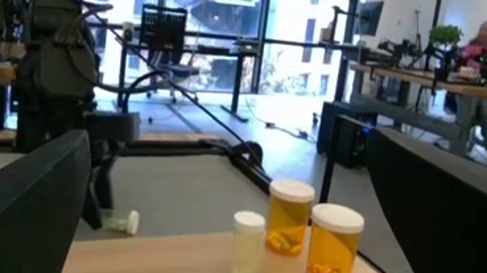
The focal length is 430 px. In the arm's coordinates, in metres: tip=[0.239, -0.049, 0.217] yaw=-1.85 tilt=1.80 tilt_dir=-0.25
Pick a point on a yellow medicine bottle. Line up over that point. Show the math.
Yellow medicine bottle: at (293, 193)
Going straight down, the gripper lands: below the picture
Gap right in the picture ≈ 0.103 m
Gap up in the picture ≈ 0.305 m
Picture right, in the arm's axes = (cos(yaw), sin(yaw)) = (cos(-1.85), sin(-1.85)) = (-0.276, -0.961)
Picture up, in the arm's axes = (-sin(yaw), cos(yaw)) = (0.961, -0.276)
Move = gap right · picture right + gap up · picture up = 0.103 · (-0.276, -0.961) + 0.305 · (0.961, -0.276) = (0.265, -0.183) m
Target = tip + move = (0.239, -0.049) + (0.265, -0.183) = (0.504, -0.232) m
Distance to move = √(0.265² + (-0.183)²) = 0.322 m
Lined up to begin with (within 0.02 m)? 0.322 ≥ 0.02, so no
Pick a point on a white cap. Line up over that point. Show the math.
White cap: at (339, 219)
Going straight down, the gripper lands: below the picture
Gap right in the picture ≈ 0.136 m
Gap up in the picture ≈ 0.262 m
Picture right, in the arm's axes = (cos(yaw), sin(yaw)) = (cos(-1.85), sin(-1.85)) = (-0.276, -0.961)
Picture up, in the arm's axes = (-sin(yaw), cos(yaw)) = (0.961, -0.276)
Move = gap right · picture right + gap up · picture up = 0.136 · (-0.276, -0.961) + 0.262 · (0.961, -0.276) = (0.214, -0.203) m
Target = tip + move = (0.239, -0.049) + (0.214, -0.203) = (0.453, -0.252) m
Distance to move = √(0.214² + (-0.203)²) = 0.295 m
Lined up to begin with (within 0.02 m)? 0.295 ≥ 0.02, so no
